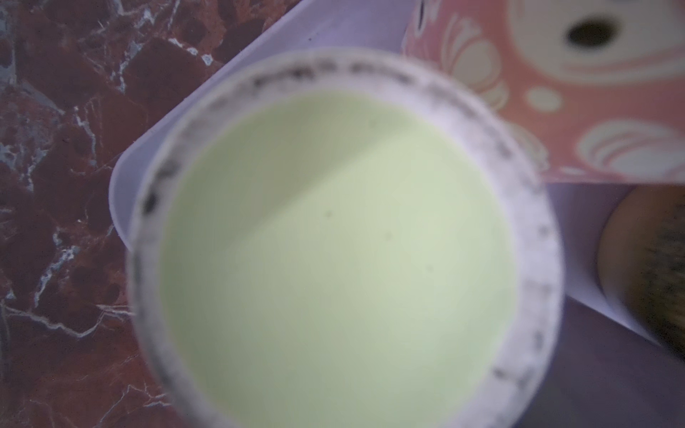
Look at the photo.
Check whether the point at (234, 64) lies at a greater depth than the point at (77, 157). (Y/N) N
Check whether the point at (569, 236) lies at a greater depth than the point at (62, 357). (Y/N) N
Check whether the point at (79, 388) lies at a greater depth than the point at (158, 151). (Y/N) Y
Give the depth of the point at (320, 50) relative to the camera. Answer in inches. 5.0 inches
